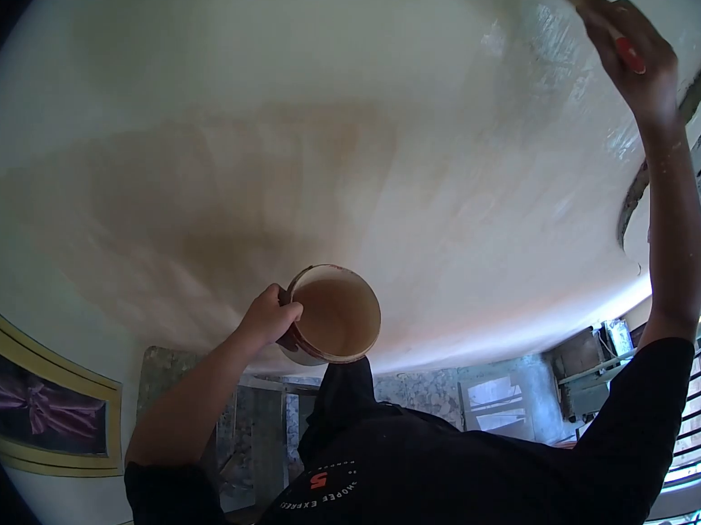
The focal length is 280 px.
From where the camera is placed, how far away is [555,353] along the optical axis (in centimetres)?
202.5

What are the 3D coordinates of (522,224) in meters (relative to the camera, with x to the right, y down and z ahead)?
(0.369, -0.081, 0.513)

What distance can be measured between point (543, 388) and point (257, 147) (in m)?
2.601

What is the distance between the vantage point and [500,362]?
1.966 metres

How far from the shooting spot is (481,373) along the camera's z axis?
74.87 inches

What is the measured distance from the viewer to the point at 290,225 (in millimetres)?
499

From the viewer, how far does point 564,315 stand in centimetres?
114.2

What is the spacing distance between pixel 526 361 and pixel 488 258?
1.965 m

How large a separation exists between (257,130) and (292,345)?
316mm

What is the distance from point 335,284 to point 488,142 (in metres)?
0.428

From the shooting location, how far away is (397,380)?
5.931ft

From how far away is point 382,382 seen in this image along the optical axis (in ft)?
5.853

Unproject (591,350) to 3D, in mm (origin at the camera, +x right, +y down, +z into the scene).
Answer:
(1933, 744, 1535)

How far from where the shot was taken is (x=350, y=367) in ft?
2.508

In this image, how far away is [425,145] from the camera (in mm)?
346

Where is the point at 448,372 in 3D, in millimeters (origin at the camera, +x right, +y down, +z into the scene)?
(734, 846, 1901)
